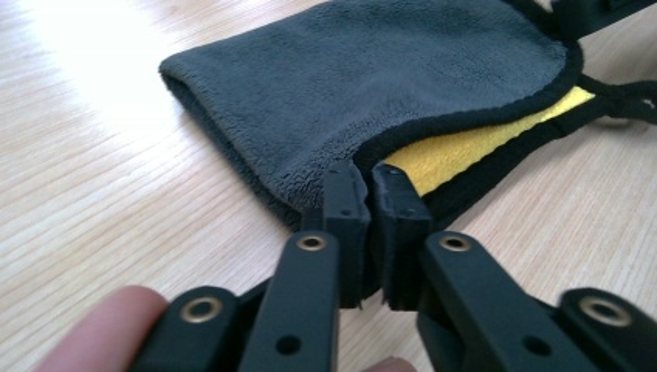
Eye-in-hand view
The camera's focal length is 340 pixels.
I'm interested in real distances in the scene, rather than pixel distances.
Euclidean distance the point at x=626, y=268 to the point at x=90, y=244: 21.7 centimeters
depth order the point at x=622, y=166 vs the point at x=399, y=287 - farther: The point at x=622, y=166
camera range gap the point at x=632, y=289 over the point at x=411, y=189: 4.2 centimeters
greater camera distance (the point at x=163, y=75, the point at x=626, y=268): The point at x=163, y=75
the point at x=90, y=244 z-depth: 13.2 centimeters
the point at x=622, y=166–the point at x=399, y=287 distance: 16.4 centimeters
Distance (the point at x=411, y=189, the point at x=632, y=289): 11.4 centimeters
